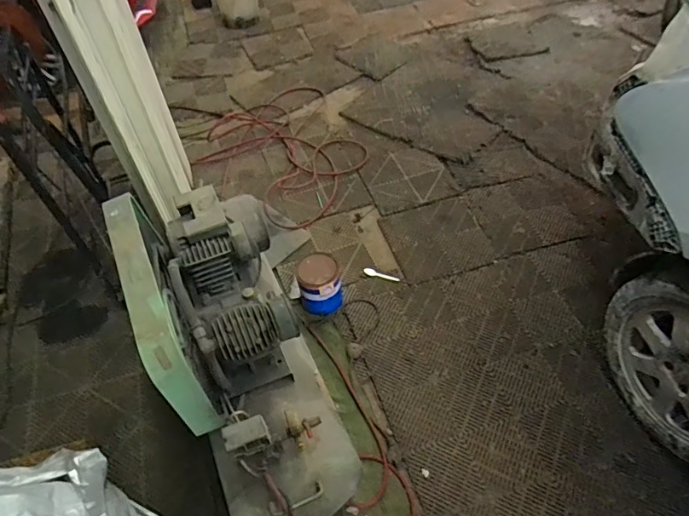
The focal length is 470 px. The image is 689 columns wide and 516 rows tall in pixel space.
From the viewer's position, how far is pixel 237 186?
93.42 inches

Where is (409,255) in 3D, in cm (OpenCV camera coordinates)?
(27.5, -0.7, 204.3)

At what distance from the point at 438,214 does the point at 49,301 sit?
178.4 cm

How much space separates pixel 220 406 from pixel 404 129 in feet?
6.397

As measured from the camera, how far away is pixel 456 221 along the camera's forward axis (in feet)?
7.146

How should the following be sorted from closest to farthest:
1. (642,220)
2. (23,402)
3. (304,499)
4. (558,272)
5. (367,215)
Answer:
(304,499)
(642,220)
(23,402)
(558,272)
(367,215)

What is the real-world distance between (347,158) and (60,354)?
158.0 cm

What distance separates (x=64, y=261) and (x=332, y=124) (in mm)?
1521

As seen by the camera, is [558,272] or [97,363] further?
[558,272]

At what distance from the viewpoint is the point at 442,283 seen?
194.5 cm

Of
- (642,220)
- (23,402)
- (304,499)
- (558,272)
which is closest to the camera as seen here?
(304,499)

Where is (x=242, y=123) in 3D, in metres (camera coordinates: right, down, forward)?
(-0.574, -0.748, 2.670)

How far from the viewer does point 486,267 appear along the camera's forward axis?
1.979m

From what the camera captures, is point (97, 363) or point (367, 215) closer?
point (97, 363)

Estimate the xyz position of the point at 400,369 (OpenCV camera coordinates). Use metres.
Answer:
(0.198, 0.401, 1.695)

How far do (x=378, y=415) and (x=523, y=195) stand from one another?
1.309 meters

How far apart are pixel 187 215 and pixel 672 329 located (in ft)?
4.535

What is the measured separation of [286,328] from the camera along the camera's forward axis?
38.40 inches

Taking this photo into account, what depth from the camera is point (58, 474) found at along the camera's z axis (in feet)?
3.473

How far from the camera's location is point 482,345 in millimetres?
1773

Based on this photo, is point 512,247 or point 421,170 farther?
point 421,170

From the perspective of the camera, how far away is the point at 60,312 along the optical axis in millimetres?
1803

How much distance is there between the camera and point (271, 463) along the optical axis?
1035mm
